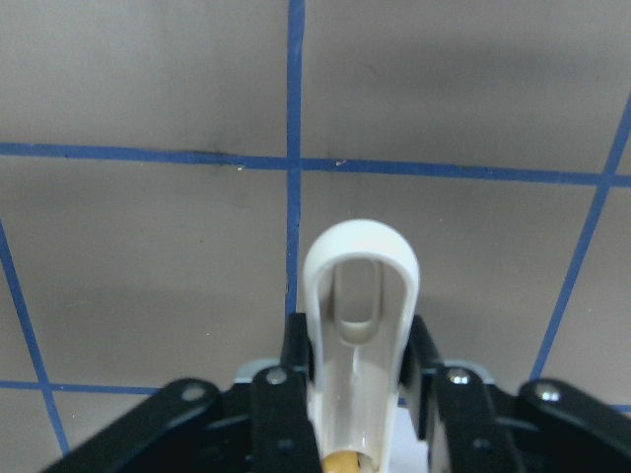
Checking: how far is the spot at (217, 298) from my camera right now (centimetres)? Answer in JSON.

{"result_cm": 38.1}

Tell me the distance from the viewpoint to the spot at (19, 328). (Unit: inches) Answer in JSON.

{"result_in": 15.7}

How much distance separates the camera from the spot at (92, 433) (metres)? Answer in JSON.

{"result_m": 0.447}

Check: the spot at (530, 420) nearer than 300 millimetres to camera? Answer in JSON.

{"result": true}

